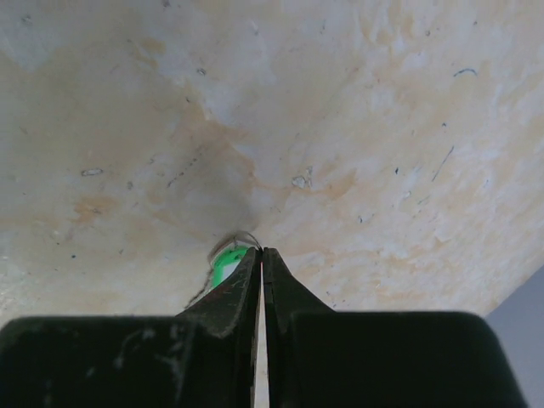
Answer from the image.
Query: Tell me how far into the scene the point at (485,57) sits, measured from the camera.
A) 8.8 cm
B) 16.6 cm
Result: B)
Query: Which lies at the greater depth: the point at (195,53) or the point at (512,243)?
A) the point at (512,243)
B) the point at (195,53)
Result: A)
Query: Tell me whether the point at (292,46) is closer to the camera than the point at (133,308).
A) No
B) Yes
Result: B)
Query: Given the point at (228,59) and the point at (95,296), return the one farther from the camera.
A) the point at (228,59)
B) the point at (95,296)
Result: B)
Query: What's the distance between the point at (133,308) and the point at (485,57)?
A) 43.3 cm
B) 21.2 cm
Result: B)
